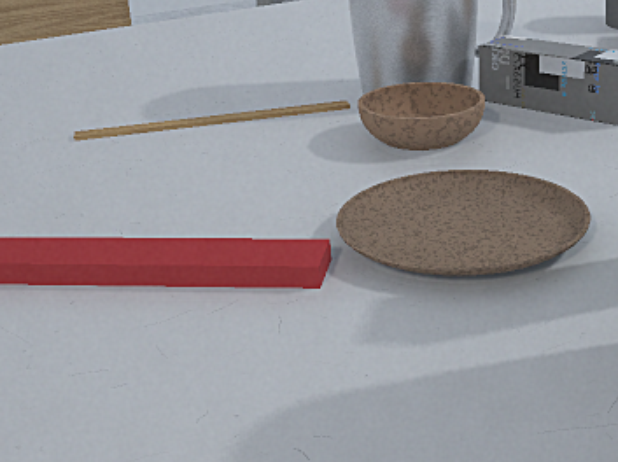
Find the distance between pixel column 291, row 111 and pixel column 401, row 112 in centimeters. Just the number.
8.6
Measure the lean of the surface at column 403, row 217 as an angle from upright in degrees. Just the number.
90
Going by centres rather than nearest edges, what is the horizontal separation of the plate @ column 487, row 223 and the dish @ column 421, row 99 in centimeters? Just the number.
15.9
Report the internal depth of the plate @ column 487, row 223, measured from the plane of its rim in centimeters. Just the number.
0.8
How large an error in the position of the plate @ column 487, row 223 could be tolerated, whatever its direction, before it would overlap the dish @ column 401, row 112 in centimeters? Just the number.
5.3
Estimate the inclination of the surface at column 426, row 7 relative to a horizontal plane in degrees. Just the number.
88
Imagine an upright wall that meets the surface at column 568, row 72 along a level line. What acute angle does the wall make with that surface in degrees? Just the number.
0
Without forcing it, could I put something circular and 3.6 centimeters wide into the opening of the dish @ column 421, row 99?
yes
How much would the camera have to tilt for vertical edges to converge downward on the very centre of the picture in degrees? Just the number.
66
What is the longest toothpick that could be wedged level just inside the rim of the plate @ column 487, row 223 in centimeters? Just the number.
12.6
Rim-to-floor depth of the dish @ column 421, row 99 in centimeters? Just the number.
1.9
